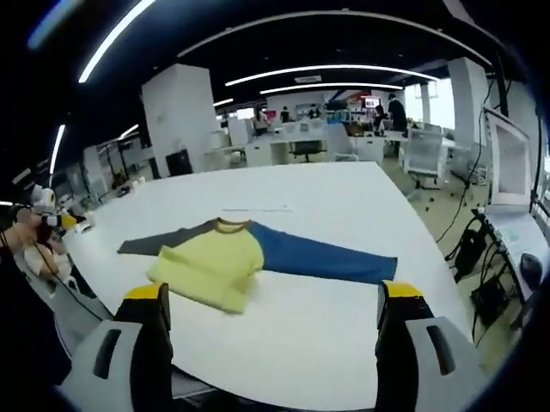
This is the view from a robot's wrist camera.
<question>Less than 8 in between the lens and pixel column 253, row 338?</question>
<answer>no</answer>
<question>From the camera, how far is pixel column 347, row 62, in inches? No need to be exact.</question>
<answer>Looks like 136 in.</answer>
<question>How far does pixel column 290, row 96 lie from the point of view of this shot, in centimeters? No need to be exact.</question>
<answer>I'd say 576 cm.</answer>
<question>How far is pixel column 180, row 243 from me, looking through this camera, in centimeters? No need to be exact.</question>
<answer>54 cm or so.</answer>
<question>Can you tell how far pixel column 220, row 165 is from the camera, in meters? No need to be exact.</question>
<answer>About 3.45 m from the camera.</answer>
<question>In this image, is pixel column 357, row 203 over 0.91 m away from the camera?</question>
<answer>no</answer>
